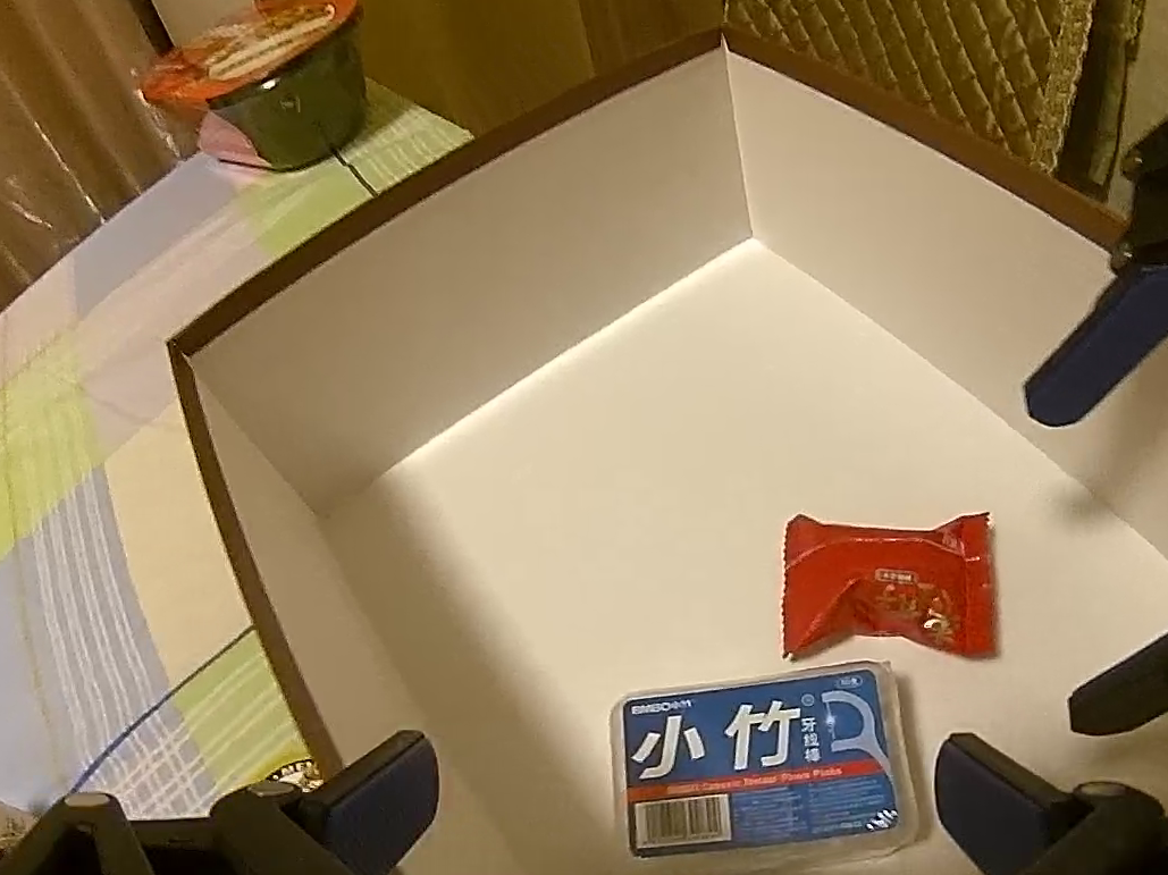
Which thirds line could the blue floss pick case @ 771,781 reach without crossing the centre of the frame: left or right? right
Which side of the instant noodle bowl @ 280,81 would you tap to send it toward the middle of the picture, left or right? left
